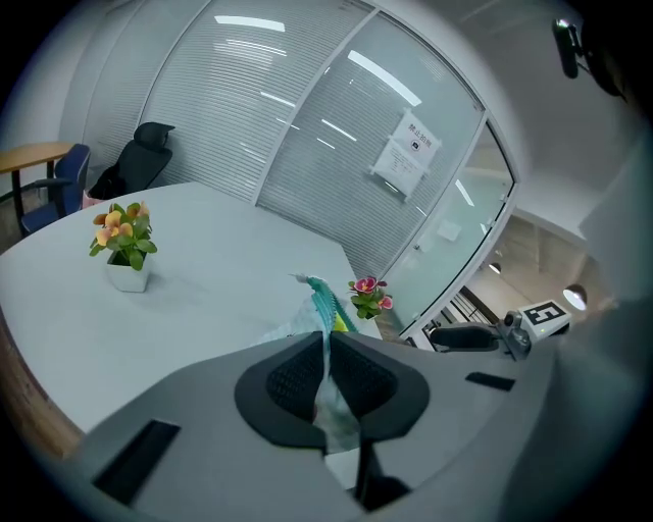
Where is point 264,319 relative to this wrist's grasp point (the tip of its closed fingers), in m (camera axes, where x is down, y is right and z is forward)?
(0.071, -0.134, 0.183)

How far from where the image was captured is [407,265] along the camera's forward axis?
2.172m

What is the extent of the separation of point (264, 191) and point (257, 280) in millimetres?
652

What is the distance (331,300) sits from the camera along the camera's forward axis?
0.136 metres

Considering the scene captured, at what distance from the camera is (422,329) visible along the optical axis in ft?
6.005

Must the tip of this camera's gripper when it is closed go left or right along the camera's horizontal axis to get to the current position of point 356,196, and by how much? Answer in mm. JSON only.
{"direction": "right", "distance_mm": 181}

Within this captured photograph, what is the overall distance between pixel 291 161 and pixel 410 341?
7.773 ft

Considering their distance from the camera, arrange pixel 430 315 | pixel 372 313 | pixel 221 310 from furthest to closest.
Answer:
pixel 430 315 → pixel 372 313 → pixel 221 310

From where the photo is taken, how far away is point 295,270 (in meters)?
0.497

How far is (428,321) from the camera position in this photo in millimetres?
1736

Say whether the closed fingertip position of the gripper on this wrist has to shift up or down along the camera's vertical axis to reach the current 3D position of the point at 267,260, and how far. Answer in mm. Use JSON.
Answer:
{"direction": "up", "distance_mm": 49}

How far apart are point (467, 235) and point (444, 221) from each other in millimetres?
391

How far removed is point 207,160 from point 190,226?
0.597 meters

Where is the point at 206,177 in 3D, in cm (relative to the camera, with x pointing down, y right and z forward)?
(-47.5, -69.6, 70.4)

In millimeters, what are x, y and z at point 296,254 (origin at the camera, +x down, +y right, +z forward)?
(-19, -116, 595)

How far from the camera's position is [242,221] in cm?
58.9

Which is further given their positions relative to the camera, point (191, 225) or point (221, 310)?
point (191, 225)

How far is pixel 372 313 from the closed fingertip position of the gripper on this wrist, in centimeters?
26.2

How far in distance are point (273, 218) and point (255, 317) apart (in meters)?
0.626

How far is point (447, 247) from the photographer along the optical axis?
5.573ft

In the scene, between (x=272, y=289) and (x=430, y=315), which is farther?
(x=430, y=315)

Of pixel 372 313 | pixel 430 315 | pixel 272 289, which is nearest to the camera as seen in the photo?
pixel 372 313

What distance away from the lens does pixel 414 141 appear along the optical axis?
74.7 cm

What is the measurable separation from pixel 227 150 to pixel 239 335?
942 mm

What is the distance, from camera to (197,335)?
19.2 cm

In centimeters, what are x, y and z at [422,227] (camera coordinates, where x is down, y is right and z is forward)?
(-23.9, 74.0, 105.3)

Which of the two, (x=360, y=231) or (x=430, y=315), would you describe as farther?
(x=430, y=315)
